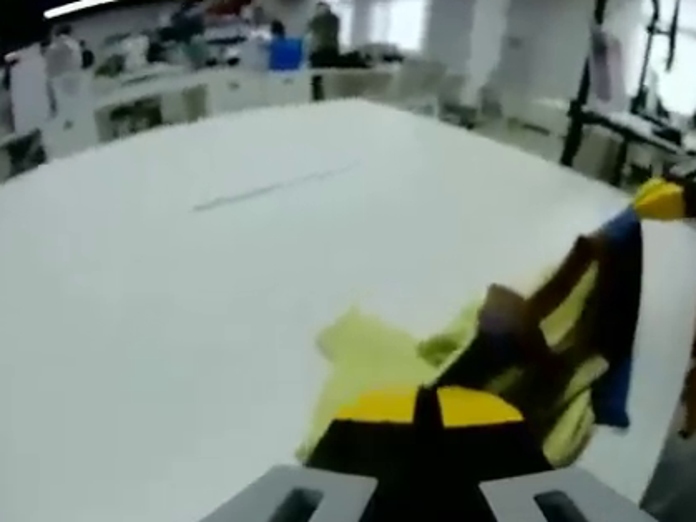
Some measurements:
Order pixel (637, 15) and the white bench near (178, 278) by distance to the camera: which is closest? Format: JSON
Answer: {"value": "white bench near (178, 278)"}
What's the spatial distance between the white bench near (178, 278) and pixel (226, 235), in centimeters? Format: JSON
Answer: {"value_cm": 9}
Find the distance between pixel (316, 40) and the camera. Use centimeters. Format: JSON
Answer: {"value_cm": 391}
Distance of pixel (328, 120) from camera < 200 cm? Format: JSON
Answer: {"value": true}
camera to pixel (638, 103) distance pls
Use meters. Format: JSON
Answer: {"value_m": 1.29}
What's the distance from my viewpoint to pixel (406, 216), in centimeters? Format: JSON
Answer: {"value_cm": 46}
